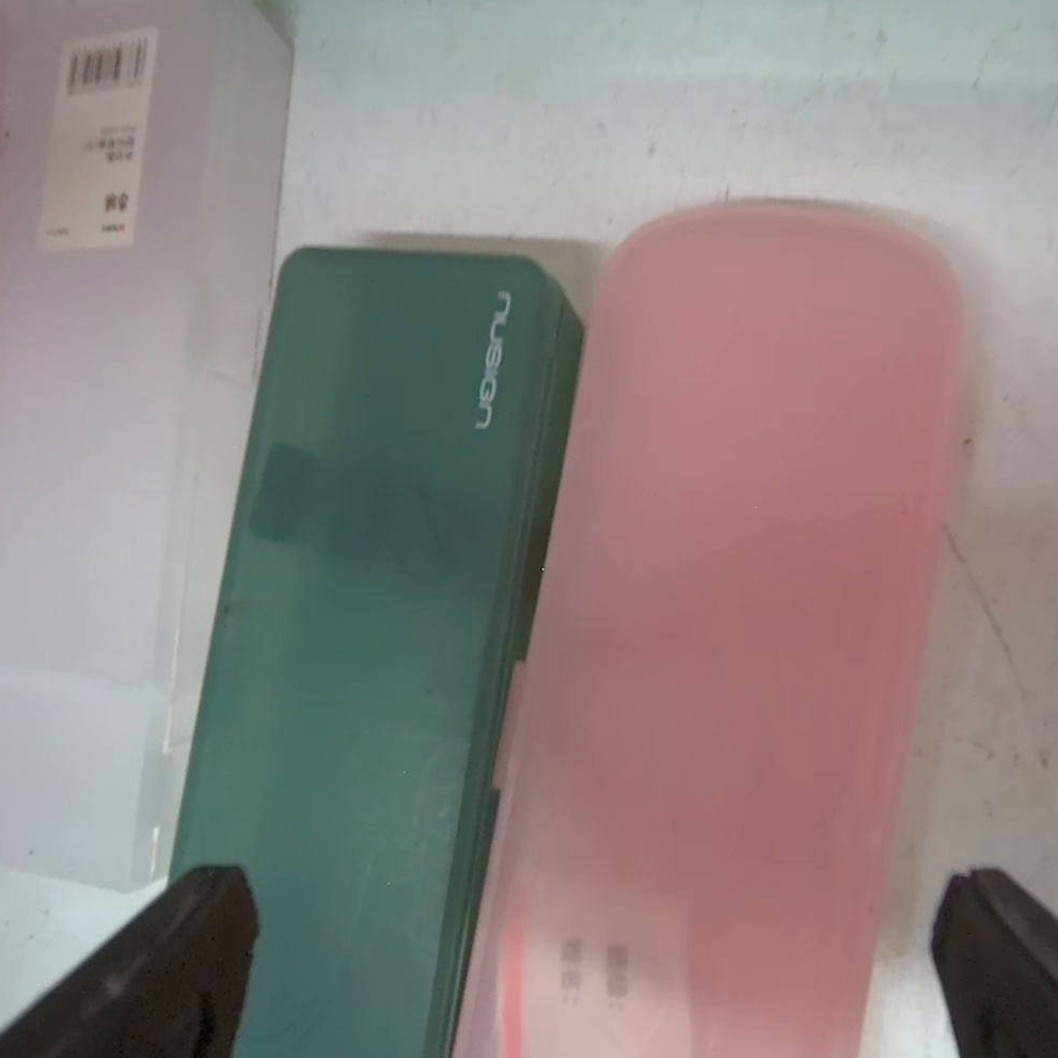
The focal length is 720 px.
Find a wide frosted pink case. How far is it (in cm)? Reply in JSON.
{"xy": [717, 680], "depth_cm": 14.4}
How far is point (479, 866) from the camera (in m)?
0.15
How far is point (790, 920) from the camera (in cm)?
13.6
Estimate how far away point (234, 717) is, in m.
0.16
